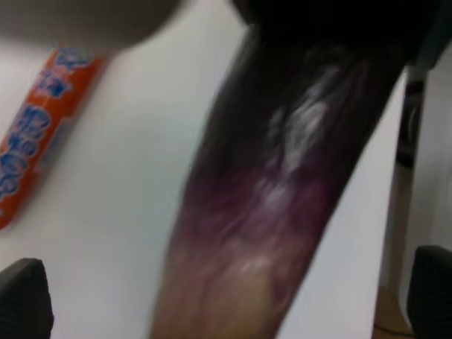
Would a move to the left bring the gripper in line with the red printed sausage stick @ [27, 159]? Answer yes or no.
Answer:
yes
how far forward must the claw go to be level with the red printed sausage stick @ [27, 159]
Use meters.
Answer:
0.157 m
